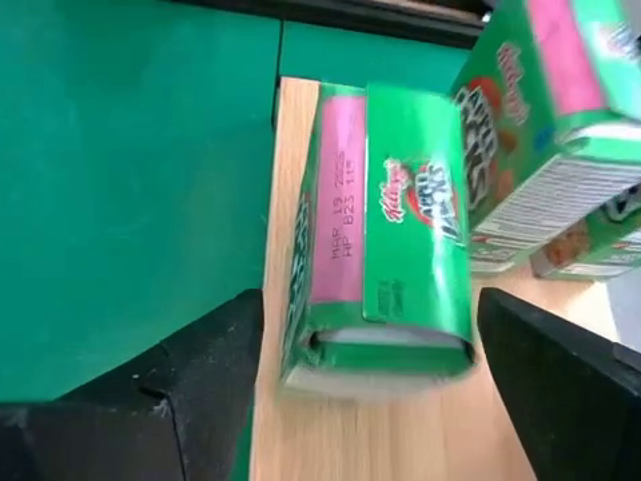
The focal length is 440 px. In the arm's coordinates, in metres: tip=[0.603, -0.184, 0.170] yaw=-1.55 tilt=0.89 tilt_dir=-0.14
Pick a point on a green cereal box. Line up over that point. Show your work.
Green cereal box: pixel (375, 247)
Going straight down, the gripper lands at: (383, 312)
Offset right in the image: about -0.009 m
Offset up in the image: about 0.004 m
Image right, in the arm's axes = (cos(yaw), sin(yaw)) = (cos(-1.55), sin(-1.55)) = (0.021, -1.000)
Image up, in the arm's axes = (-sin(yaw), cos(yaw)) = (1.000, 0.021)
Move = offset right * image right + offset up * image up = -0.009 * (0.021, -1.000) + 0.004 * (1.000, 0.021) = (0.004, 0.009) m
Goal = tip + move = (0.603, -0.184) + (0.004, 0.009) = (0.607, -0.175) m
Distance to move = sqrt(0.004^2 + 0.009^2) = 0.010 m
Already lined up (within 0.02 m)? 0.010 < 0.02, so yes
